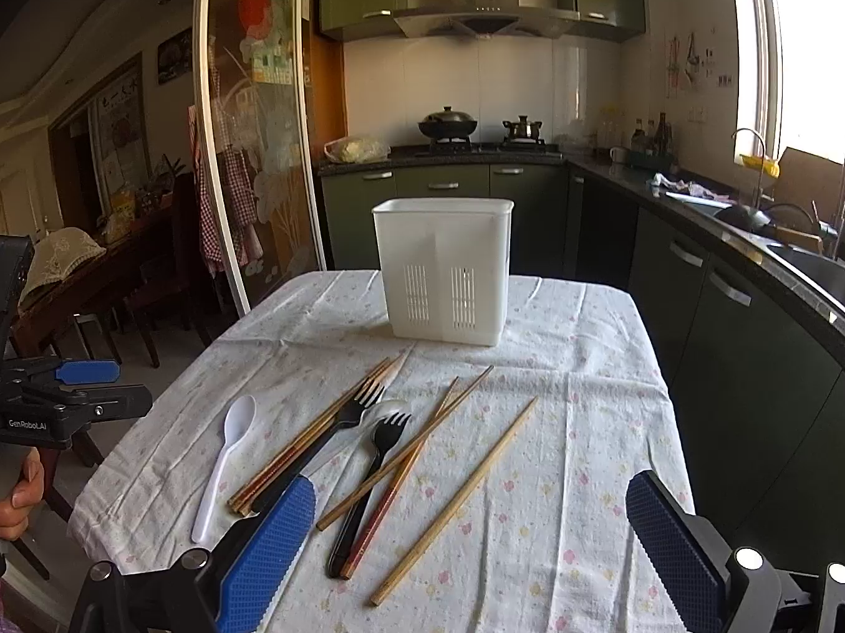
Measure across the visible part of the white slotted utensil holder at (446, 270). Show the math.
Physical size ≈ 14.0 cm
Opposite edges: (380, 266), (509, 273)
Size in the image = √((509 − 380)² + (273 − 266)²) = 129 px
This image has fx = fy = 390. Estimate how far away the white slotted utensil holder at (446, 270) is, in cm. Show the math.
Depth = focal length × physical size ÷ size in the image = 390 × 14.0 ÷ 129 = 42.3 cm
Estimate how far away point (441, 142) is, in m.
1.837
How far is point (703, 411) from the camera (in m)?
0.700
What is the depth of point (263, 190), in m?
1.248
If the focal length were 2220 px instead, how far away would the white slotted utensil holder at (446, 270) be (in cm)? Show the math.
Depth = focal length × physical size ÷ size in the image = 2220 × 14.0 ÷ 129 = 240.9 cm
